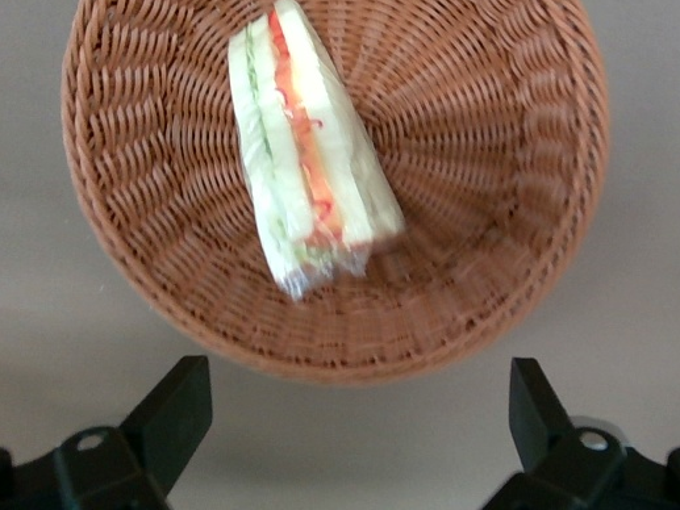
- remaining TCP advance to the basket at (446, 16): 15 cm
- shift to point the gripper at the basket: right: 4 cm and up: 14 cm
